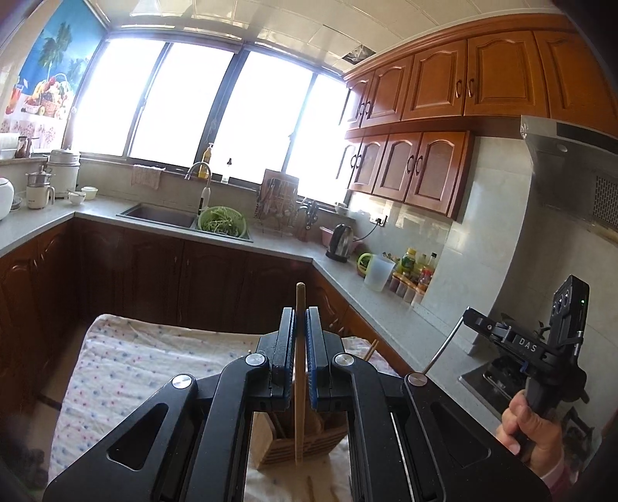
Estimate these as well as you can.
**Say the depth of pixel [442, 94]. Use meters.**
0.780 meters

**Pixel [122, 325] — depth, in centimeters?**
44.0 centimeters

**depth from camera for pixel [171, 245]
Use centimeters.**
111.7 centimeters

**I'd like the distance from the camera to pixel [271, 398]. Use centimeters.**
6.2 centimeters

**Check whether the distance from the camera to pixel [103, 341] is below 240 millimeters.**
No

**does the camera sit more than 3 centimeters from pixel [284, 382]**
Yes

